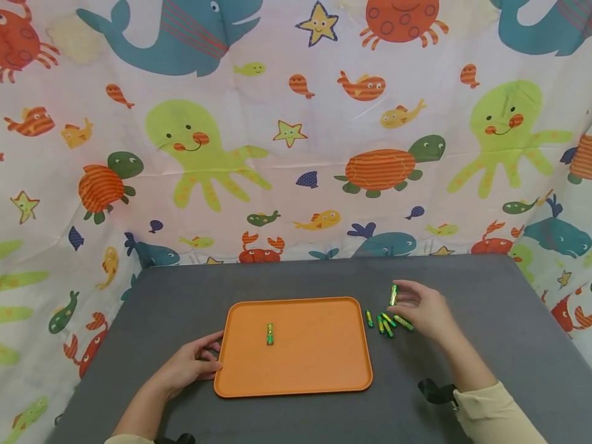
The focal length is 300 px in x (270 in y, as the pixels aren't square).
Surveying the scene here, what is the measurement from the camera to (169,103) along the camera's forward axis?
0.563 metres

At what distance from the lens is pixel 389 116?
1.818ft

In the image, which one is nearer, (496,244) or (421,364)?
(421,364)

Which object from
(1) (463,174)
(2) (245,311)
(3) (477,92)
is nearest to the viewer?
(3) (477,92)

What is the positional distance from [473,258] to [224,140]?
0.716 m

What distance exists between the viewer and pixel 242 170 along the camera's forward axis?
65.5 cm

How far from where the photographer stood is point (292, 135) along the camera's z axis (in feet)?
1.914

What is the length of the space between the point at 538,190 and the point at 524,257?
0.448 m

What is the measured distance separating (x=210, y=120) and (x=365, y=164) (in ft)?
1.057

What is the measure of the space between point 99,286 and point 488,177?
89.0 centimetres

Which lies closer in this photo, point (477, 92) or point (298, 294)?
point (477, 92)

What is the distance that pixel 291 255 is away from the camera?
829 mm

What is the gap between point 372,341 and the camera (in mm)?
623

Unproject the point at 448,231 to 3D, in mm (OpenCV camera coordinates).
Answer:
(392, 26, 745)

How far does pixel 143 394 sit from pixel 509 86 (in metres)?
0.853

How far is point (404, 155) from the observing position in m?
0.607

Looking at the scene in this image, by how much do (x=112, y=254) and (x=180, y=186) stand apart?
0.244 meters

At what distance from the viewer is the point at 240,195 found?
70.2cm

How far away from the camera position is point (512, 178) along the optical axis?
63.6 centimetres

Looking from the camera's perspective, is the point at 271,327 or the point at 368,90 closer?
the point at 368,90

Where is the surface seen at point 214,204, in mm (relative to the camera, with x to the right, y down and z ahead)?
(-189, -45, 718)

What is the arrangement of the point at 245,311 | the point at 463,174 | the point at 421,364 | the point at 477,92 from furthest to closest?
1. the point at 245,311
2. the point at 463,174
3. the point at 421,364
4. the point at 477,92

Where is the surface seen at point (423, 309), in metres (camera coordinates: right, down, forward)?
(0.215, 0.164, 0.488)
